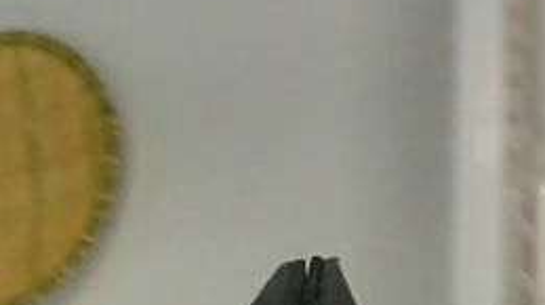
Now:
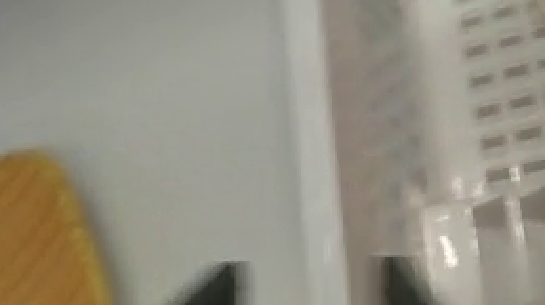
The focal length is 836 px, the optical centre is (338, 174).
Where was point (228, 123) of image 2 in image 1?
[296, 20]
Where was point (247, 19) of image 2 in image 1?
out of view
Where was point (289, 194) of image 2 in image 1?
[358, 118]
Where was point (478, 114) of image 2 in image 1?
out of view
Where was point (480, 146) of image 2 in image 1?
out of view
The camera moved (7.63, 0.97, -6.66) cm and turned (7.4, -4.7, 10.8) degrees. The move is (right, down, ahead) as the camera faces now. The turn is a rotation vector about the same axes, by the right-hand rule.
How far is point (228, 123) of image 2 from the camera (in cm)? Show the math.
Match in image 1: (296, 20)
Lens distortion: small
Corrected for the turn = (296, 20) rotated by (-7.4, 4.7, -10.8) degrees = (347, 133)
Disparity in x = 347 - 228 = 119 px
Pixels from centre = 347 - 338 = 9 px
Depth = (focal length · move right - pixels from centre · move ahead) / disparity = (836 · 7.63 - 9 · (-6.66)) / 119 = (6378.68 - (-59.94)) / 119 = 6438.62 / 119 = 54.1 cm
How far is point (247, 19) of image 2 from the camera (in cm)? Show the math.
Match in image 1: out of view, so can't triangulate
Depth ≈ 56.1 cm
